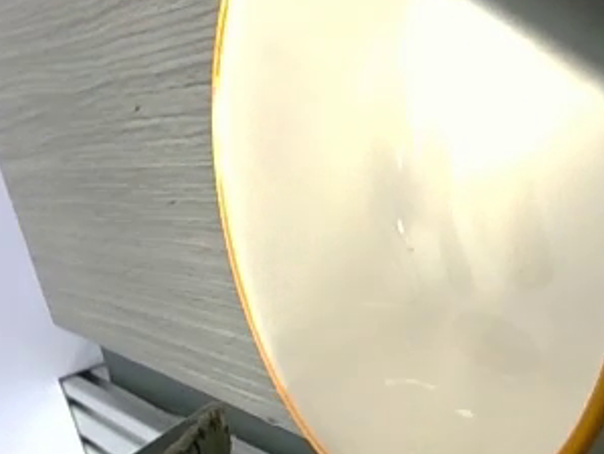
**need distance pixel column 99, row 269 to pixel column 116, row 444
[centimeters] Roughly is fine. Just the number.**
14

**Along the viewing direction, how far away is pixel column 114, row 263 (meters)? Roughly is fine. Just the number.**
0.40

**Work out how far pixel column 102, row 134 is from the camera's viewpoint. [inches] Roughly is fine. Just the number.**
14

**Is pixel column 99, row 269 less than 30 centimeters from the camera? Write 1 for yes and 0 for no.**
0

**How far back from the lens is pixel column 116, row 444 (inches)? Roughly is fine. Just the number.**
20

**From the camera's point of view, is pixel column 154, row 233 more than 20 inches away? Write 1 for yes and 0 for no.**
0

